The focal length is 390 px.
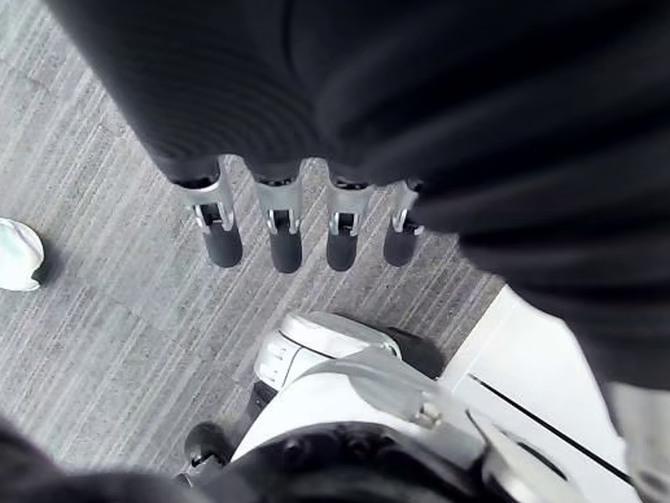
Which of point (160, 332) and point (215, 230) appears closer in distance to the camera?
point (215, 230)

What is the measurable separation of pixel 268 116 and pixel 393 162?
24 mm

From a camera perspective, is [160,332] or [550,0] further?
[160,332]

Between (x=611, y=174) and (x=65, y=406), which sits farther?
(x=65, y=406)

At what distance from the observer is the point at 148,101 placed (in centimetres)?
7.2

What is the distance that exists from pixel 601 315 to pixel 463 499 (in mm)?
47

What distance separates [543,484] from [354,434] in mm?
47

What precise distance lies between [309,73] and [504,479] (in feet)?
0.310

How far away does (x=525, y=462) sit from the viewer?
0.094 metres

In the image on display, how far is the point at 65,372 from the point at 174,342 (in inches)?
7.36

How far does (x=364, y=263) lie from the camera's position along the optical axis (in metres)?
0.603

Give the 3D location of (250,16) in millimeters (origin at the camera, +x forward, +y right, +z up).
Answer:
(55, -11, 31)

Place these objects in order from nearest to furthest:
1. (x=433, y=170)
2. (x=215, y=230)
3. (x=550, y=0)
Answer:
(x=550, y=0) → (x=433, y=170) → (x=215, y=230)

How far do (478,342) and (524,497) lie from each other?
47.5 centimetres

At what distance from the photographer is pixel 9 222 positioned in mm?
631

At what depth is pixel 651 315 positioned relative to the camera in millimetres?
55

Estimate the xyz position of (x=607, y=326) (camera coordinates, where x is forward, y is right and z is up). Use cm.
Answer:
(6.0, 4.3, -1.2)

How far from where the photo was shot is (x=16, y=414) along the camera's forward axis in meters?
0.646

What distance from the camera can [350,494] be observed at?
0.217 feet

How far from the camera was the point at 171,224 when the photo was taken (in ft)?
2.080

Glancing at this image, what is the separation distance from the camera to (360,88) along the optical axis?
0.192ft

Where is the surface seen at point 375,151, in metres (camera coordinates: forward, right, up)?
(0.068, 0.007, 0.017)

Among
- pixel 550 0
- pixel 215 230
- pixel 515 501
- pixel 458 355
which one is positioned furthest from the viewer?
pixel 458 355
